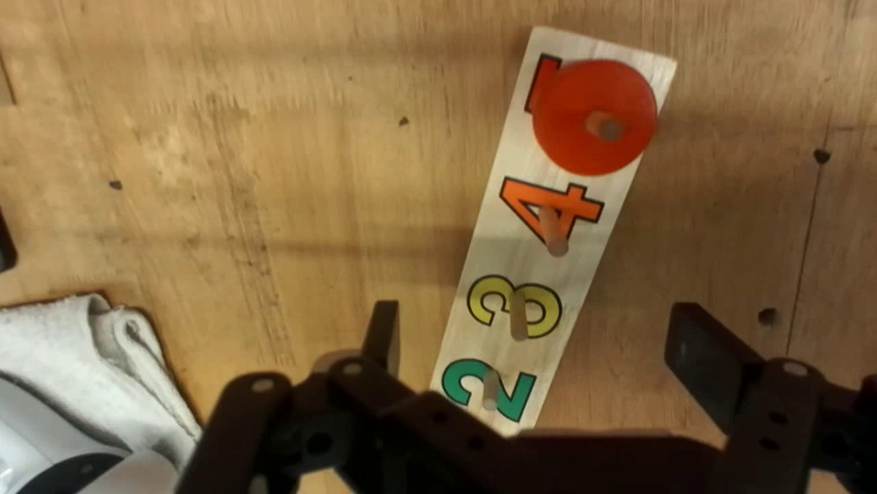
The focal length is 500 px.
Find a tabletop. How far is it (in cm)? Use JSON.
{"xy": [329, 198], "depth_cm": 22.6}
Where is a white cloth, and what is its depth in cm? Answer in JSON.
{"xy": [85, 353], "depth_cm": 25.0}
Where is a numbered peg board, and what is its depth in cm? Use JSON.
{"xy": [534, 267], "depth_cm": 22.3}
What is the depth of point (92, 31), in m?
0.21
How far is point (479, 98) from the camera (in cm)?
20.2
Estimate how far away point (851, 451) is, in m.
0.11
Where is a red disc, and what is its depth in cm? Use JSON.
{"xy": [577, 118], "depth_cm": 18.3}
